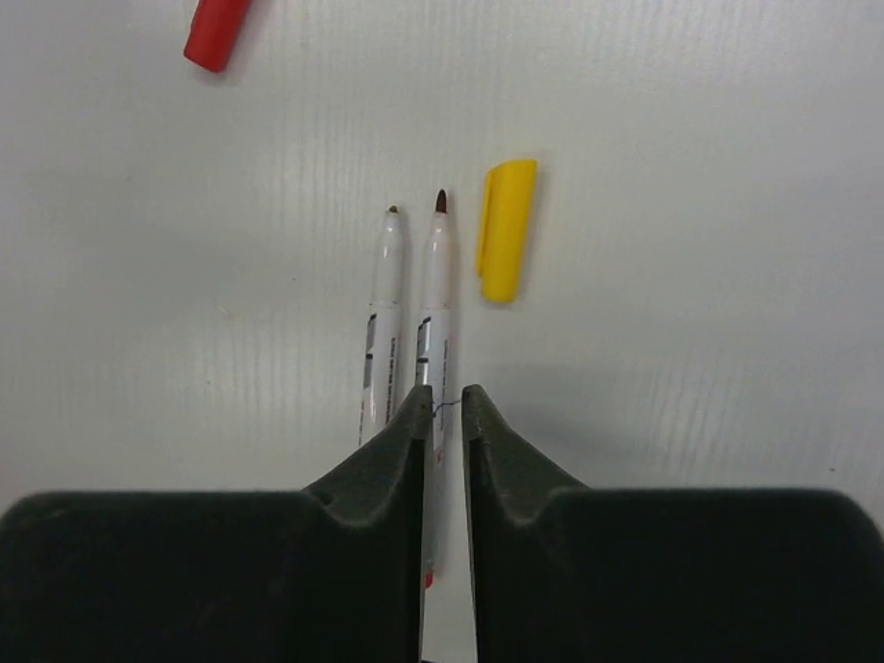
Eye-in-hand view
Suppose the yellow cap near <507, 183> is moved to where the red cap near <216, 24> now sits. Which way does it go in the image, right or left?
Left.
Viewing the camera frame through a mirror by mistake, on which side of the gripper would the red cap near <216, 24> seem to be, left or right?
Right.
